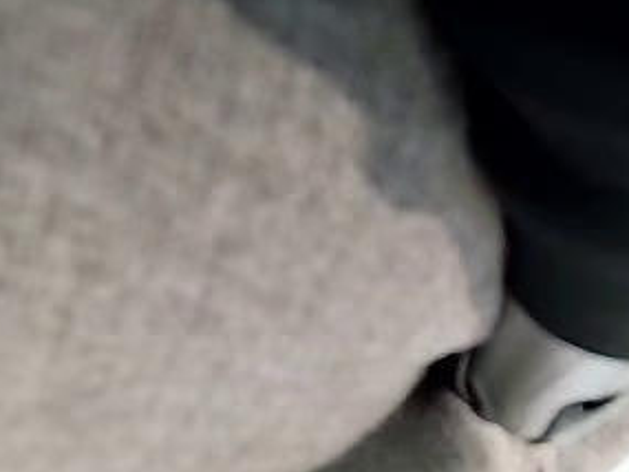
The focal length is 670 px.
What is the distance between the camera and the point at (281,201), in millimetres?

About 62 millimetres.

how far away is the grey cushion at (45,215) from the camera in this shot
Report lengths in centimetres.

Maybe 5.5 centimetres.

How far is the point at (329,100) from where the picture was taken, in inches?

It's roughly 2.4 inches from the lens.

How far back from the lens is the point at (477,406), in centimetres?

8.5 centimetres from the camera.

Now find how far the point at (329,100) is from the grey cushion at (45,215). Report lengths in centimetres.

Roughly 2.6 centimetres in a straight line.

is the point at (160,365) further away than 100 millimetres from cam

no

